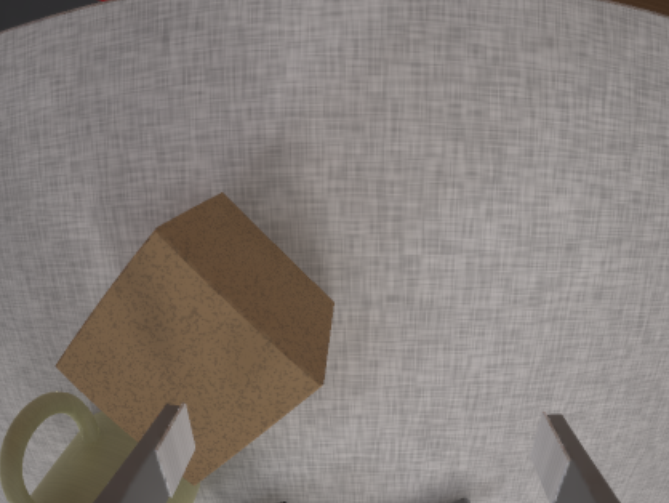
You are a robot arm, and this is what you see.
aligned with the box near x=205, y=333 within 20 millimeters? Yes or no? no
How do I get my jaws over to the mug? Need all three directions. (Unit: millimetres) left 120 millimeters / down 54 millimeters / forward 6 millimeters
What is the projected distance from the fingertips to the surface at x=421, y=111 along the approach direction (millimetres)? ~79 millimeters
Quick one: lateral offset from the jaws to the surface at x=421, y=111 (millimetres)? right 21 millimeters
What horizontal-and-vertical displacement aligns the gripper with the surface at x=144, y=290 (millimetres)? left 61 millimeters / up 38 millimeters
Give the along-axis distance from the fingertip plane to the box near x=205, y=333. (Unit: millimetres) ~12 millimeters
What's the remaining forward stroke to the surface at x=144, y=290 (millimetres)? ~12 millimeters
